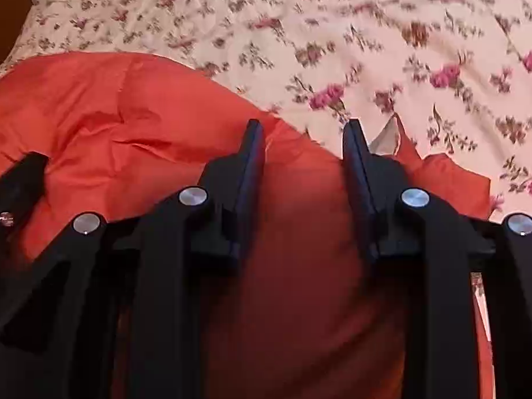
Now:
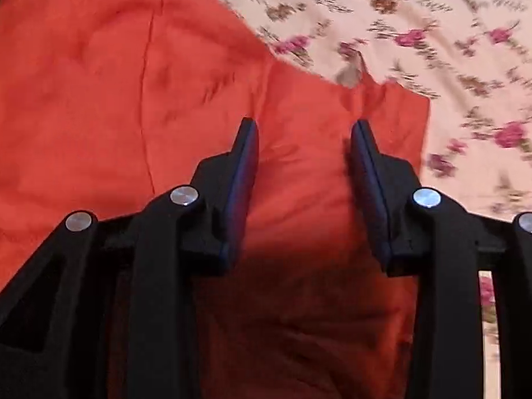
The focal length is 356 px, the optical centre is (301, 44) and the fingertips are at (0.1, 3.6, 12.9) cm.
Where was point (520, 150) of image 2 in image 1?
out of view
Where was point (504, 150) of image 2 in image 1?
out of view
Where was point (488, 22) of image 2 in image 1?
[521, 45]
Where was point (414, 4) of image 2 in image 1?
[446, 32]
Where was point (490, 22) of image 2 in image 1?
[523, 45]
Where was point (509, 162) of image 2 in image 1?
out of view
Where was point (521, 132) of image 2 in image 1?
out of view
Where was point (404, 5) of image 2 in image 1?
[437, 36]
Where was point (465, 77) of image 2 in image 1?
[503, 120]
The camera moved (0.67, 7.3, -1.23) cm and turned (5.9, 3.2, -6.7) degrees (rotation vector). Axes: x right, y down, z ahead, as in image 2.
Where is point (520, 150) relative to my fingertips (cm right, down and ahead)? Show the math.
In image 1: out of view, so can't triangulate
Estimated depth ≈ 18.6 cm
Right of the camera ≈ 13.8 cm
Down from the camera ≈ 6.7 cm
Offset = (right, down, depth) - fingertips = (13.8, 6.7, 18.6) - (0.1, 3.6, 12.9) = (13.7, 3.1, 5.7) cm
If I closed now, would that point be between the fingertips? no
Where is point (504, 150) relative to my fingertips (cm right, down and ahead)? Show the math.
In image 1: out of view, so can't triangulate
Estimated depth ≈ 18.8 cm
Right of the camera ≈ 12.6 cm
Down from the camera ≈ 6.6 cm
Offset = (right, down, depth) - fingertips = (12.6, 6.6, 18.8) - (0.1, 3.6, 12.9) = (12.5, 3.0, 5.9) cm
If I closed now, would that point be between the fingertips? no
